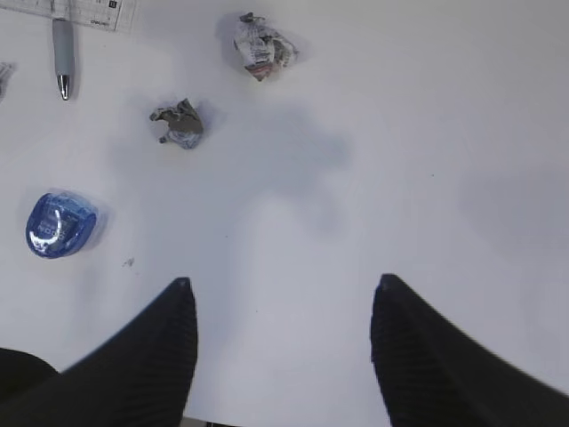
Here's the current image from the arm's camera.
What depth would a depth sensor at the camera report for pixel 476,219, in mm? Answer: 322 millimetres
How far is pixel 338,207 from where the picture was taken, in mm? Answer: 318 millimetres
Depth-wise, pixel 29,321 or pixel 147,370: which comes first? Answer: pixel 147,370
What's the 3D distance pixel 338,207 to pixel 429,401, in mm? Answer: 239 millimetres
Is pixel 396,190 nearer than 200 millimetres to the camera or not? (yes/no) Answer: no
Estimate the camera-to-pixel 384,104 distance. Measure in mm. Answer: 323 millimetres
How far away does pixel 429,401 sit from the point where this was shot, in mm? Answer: 80 millimetres
